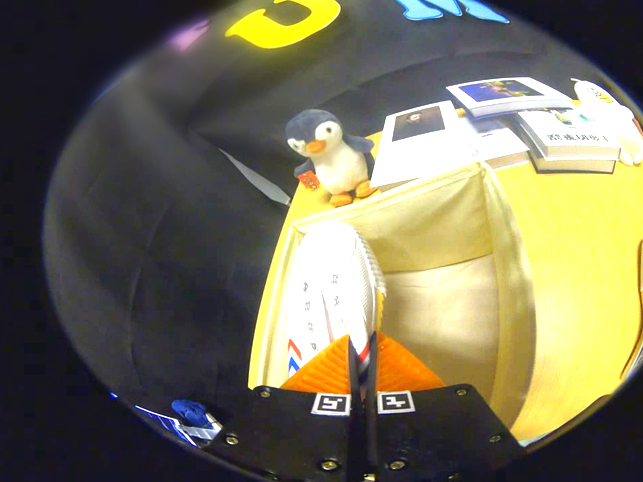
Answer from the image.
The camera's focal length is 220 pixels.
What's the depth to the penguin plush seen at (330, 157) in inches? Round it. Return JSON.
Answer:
{"result_in": 15}
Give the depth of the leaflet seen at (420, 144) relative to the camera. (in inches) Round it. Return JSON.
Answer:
{"result_in": 12}
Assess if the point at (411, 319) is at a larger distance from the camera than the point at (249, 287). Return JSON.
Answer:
{"result": false}
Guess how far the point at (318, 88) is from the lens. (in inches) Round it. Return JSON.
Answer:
{"result_in": 21}
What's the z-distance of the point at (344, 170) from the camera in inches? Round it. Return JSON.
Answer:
{"result_in": 16}
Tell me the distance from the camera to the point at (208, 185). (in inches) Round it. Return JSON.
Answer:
{"result_in": 31}
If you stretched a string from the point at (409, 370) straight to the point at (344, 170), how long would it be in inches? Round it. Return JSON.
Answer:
{"result_in": 16}
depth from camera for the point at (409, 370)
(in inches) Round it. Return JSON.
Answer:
{"result_in": 3}
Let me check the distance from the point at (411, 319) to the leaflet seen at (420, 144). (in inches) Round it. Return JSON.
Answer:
{"result_in": 13}
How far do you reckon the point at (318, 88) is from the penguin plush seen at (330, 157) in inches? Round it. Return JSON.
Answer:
{"result_in": 16}
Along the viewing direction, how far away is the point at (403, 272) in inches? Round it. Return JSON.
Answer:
{"result_in": 12}
